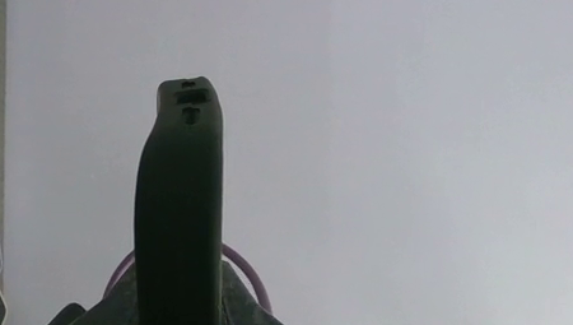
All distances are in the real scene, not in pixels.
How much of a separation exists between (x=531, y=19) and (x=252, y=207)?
0.501m

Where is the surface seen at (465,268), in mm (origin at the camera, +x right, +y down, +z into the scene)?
(264, 161, 879)

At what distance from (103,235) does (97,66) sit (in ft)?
0.864

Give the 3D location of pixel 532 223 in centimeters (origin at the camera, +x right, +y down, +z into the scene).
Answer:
(36.2, 9.4, 89.3)

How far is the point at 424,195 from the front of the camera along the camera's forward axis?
0.878 metres

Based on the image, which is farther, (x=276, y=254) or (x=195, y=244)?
(x=276, y=254)

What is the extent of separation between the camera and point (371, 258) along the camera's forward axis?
0.865 metres

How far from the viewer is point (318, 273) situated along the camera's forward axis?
2.806 feet

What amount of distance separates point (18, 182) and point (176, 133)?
2.701ft

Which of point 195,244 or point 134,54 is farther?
point 134,54

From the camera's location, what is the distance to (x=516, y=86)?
0.901 m

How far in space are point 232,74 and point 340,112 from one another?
175 mm

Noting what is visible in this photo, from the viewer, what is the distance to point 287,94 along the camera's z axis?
0.863m

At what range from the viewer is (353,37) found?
87.8cm

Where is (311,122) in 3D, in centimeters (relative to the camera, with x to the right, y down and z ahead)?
(3.4, -5.9, 86.5)

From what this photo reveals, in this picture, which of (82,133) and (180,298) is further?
(82,133)

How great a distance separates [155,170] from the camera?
8.6cm

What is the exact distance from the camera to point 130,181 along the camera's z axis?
83.0cm

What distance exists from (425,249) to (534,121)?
0.249 metres

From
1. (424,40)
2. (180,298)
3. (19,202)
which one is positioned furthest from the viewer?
(424,40)

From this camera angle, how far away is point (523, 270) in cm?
88.9

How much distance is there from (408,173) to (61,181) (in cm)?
53.3

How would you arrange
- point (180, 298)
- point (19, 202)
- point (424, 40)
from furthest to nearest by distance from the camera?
point (424, 40) → point (19, 202) → point (180, 298)
